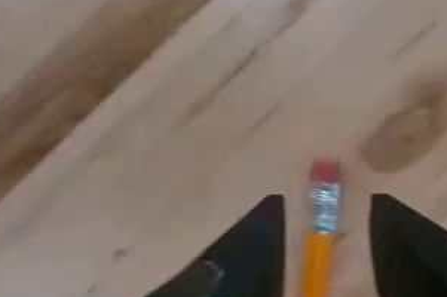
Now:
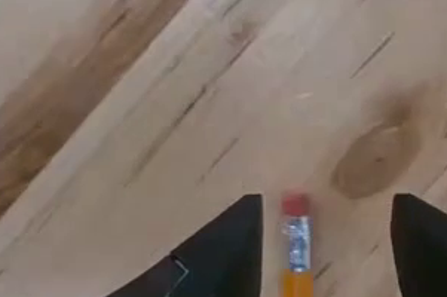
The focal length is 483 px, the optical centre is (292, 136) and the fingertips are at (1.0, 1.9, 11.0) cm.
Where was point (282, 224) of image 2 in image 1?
[312, 189]
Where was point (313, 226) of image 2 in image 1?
[341, 193]
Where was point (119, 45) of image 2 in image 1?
out of view
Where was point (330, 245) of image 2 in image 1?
[353, 213]
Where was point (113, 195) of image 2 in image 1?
[157, 146]
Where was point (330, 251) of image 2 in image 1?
[352, 219]
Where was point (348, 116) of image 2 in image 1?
[384, 94]
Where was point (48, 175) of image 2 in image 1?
[96, 119]
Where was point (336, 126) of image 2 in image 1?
[372, 102]
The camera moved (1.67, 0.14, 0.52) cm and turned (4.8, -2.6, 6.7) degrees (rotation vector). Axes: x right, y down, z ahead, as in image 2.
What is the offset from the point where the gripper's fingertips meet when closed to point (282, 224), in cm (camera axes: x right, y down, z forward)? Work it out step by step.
In image 1: (312, 189)
Lens distortion: small
With the camera's turn undone = (312, 189) rotated by (-4.8, 2.6, -6.7) degrees = (343, 227)
Shift in x = 343 - 282 = 61 px
Pixels from centre = 343 - 292 = 51 px
Depth = (focal length * move right - pixels from centre * move ahead) / shift = (483 * 1.67 - 51 * 0.52) / 61 = (806.61 - 26.52) / 61 = 780.09 / 61 = 12.8 cm
Right of the camera = (x - centre x) * depth / focal length = (282 - 292) * 12.8 / 483 = -0.3 cm
Down from the camera = (y - centre y) * depth / focal length = (224 - 136) * 12.8 / 483 = 2.3 cm
Offset = (right, down, depth) - fingertips = (-0.3, 2.3, 12.8) - (1.0, 1.9, 11.0) = (-1.3, 0.4, 1.8) cm
Between the fingers? no
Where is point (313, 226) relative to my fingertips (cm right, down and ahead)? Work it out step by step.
In image 1: (341, 193)
Lens distortion: small
With the camera's turn undone = (341, 193) rotated by (-4.8, 2.6, -6.7) degrees = (373, 227)
Shift in x = 373 - 313 = 60 px
Pixels from centre = 373 - 292 = 81 px
Depth = (focal length * move right - pixels from centre * move ahead) / shift = (483 * 1.67 - 81 * 0.52) / 60 = (806.61 - 42.12) / 60 = 764.49 / 60 = 12.7 cm
Right of the camera = (x - centre x) * depth / focal length = (313 - 292) * 12.7 / 483 = 0.6 cm
Down from the camera = (y - centre y) * depth / focal length = (226 - 136) * 12.7 / 483 = 2.4 cm
Offset = (right, down, depth) - fingertips = (0.6, 2.4, 12.7) - (1.0, 1.9, 11.0) = (-0.4, 0.5, 1.7) cm
Between the fingers? no
